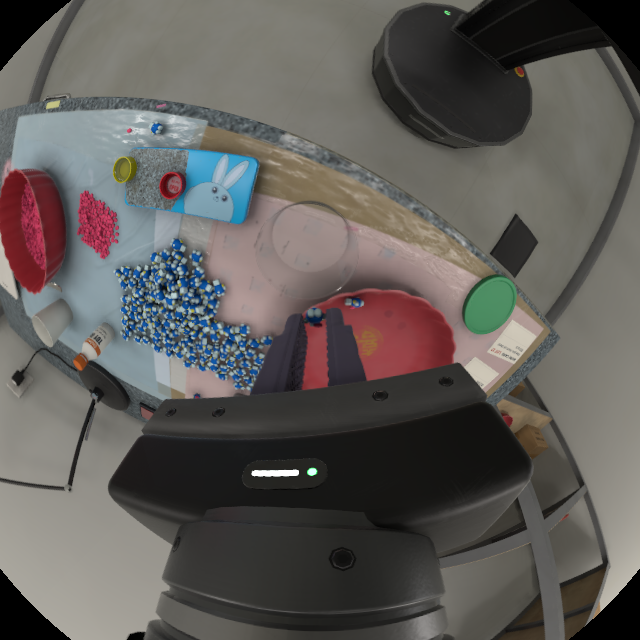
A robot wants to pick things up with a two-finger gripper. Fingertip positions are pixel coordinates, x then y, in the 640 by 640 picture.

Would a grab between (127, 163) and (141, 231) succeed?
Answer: No

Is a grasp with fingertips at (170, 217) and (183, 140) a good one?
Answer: Yes

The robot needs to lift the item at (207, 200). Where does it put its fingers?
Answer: [[176, 219], [188, 139]]

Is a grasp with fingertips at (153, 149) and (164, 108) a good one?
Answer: No

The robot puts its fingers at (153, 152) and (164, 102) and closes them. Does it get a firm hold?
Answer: No

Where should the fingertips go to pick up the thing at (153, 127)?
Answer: [[149, 137], [166, 118]]

